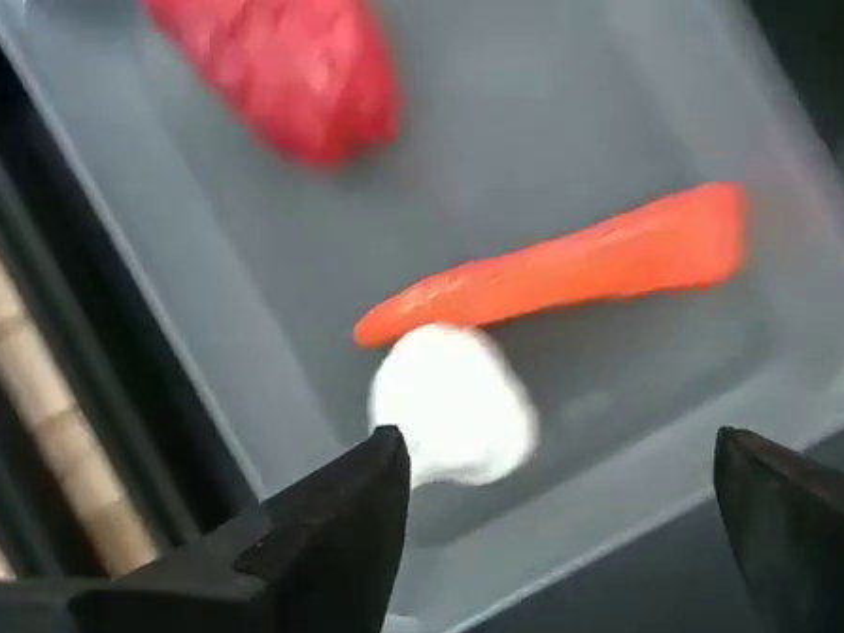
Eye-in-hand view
Which way should the wrist shift in the image, left or right, to go from hovering above the carrot to hovering above the red pepper at (x=291, y=57)?

left

After mirroring the image horizontally, which of the two has the larger x coordinate, the carrot or the red pepper at (x=291, y=57)?

the red pepper

If the photo were rotated 90 degrees clockwise, which would be further right: the red pepper at (x=291, y=57) or the carrot?

the red pepper

